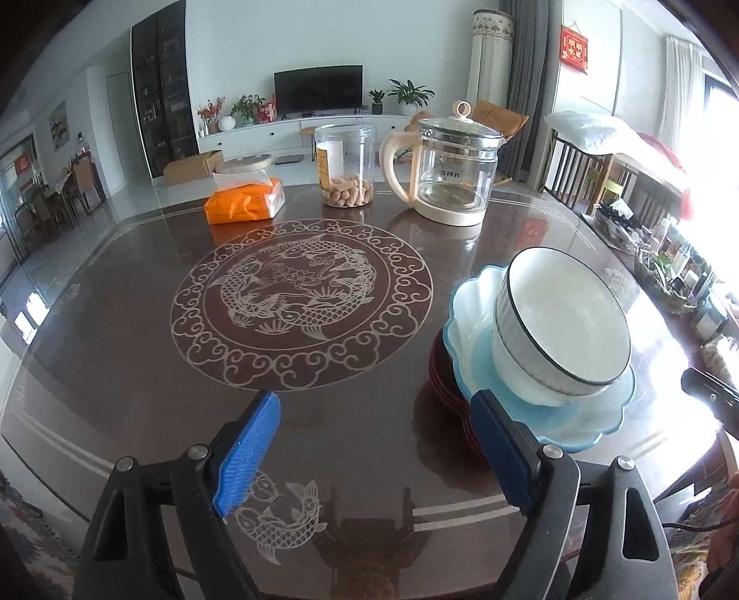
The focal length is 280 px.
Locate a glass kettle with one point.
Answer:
(451,171)

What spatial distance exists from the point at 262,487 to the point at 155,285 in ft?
1.197

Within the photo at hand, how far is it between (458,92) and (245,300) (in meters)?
2.983

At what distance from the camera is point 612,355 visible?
0.141 metres

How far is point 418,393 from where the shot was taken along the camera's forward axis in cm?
25.6

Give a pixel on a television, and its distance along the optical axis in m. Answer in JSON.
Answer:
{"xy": [318, 90], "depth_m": 2.052}

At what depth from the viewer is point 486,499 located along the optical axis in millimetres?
185

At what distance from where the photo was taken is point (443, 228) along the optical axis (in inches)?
18.30

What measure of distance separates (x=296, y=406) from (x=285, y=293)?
0.512 ft

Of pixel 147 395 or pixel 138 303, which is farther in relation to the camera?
pixel 138 303

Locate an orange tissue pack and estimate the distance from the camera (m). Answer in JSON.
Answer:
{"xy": [245, 201], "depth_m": 0.456}

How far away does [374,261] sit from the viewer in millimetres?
392

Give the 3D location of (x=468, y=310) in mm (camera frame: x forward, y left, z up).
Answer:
(203, -70, 5)

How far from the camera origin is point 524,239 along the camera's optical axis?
462 millimetres

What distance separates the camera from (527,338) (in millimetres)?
142

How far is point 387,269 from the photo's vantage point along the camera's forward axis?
1.245 ft

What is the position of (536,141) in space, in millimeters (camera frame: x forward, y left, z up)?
(1810, -1403, 1516)

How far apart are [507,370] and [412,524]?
0.449ft

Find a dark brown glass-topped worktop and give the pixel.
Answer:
(139, 351)

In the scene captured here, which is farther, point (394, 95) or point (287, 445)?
point (394, 95)

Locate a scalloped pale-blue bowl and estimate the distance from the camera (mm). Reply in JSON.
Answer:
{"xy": [545, 416], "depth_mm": 163}

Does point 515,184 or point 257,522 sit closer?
point 257,522
